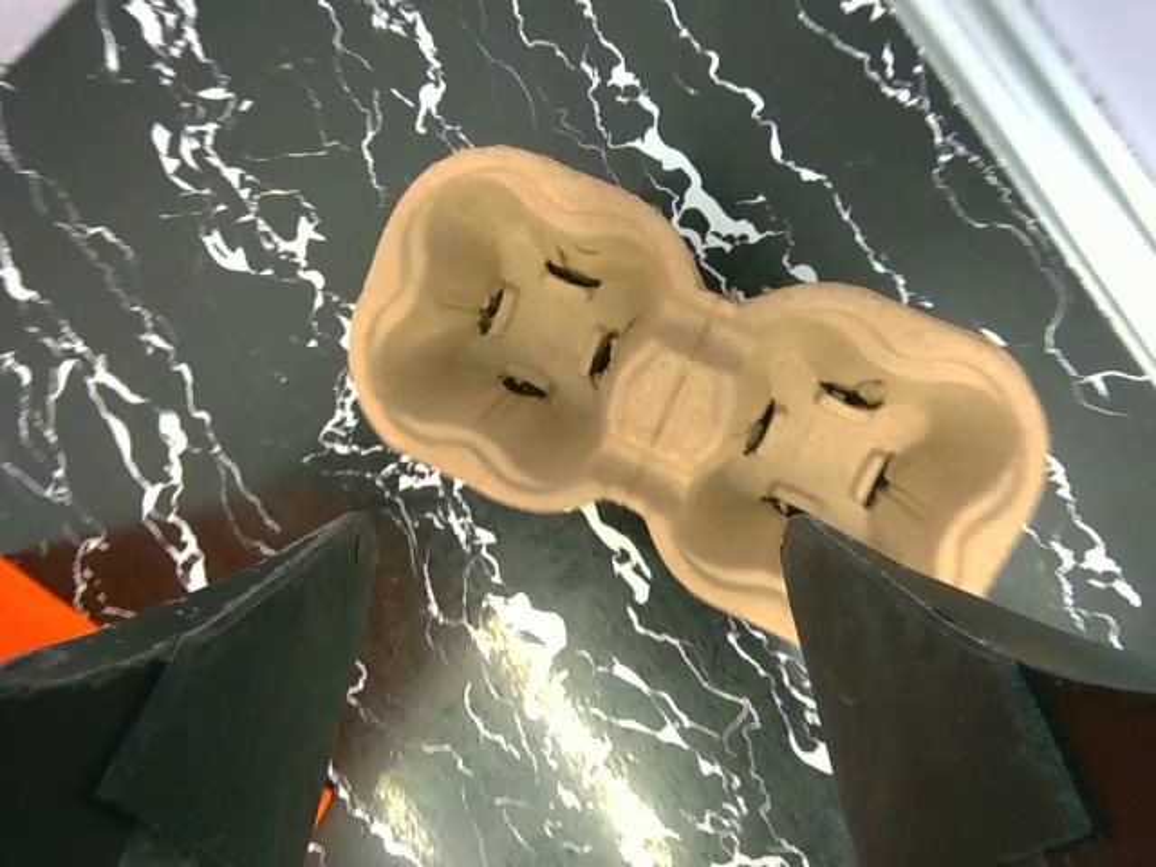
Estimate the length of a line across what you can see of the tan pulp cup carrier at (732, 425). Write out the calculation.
Actual size ≈ 21.4 cm
Edges: (370, 275), (1014, 542)
Apparent size = sqrt((1014 - 370)^2 + (542 - 275)^2) = 697 px
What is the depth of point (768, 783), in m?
0.301
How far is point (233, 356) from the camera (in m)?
0.324
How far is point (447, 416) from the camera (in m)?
0.240
